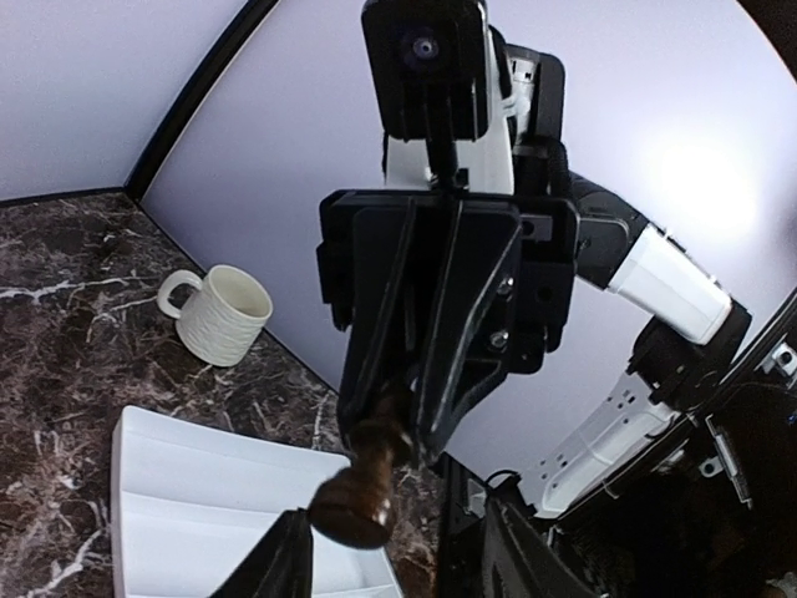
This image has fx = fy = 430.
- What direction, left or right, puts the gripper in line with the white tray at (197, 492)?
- left
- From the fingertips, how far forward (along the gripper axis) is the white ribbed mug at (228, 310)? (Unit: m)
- 0.343 metres
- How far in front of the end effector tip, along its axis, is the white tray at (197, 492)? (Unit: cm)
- 17.1 centimetres
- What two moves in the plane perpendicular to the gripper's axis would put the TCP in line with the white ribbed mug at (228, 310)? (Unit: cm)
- left by 18.0 centimetres, down by 10.6 centimetres
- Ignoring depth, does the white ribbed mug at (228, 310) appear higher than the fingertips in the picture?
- yes
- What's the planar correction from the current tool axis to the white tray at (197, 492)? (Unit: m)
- left by 0.175 metres, down by 0.207 metres
